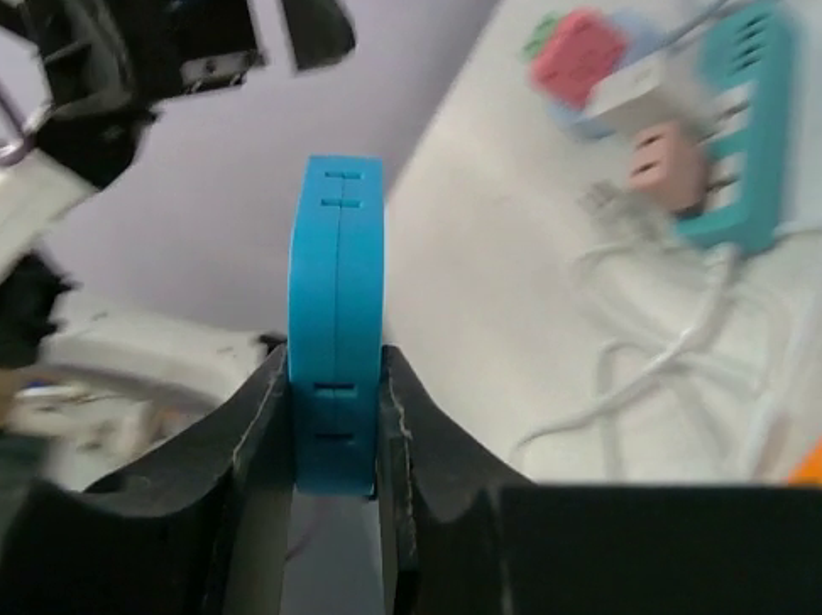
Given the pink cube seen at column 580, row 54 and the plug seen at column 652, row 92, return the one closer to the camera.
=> The plug is closer to the camera.
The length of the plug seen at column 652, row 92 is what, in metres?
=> Looks like 0.07 metres.
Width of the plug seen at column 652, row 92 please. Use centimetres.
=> Looks like 4 centimetres.
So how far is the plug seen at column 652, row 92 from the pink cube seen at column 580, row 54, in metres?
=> They're about 0.14 metres apart.
